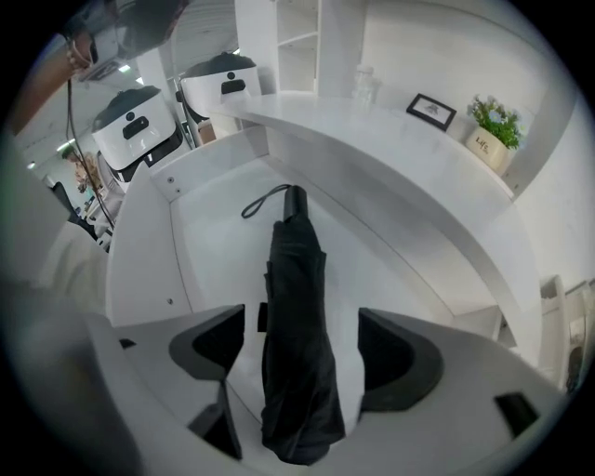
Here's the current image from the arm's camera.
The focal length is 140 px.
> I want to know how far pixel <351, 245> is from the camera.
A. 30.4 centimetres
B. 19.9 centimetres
B. 19.9 centimetres
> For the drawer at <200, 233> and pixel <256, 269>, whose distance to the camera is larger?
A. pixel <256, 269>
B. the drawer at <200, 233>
B. the drawer at <200, 233>
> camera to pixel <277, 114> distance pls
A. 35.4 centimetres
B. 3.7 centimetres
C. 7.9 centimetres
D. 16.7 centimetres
D. 16.7 centimetres
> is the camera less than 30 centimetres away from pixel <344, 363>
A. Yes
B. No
A. Yes
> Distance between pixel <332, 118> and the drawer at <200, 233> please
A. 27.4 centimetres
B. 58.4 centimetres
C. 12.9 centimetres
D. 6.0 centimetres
A. 27.4 centimetres
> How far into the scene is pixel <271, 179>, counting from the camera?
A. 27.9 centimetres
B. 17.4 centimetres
A. 27.9 centimetres
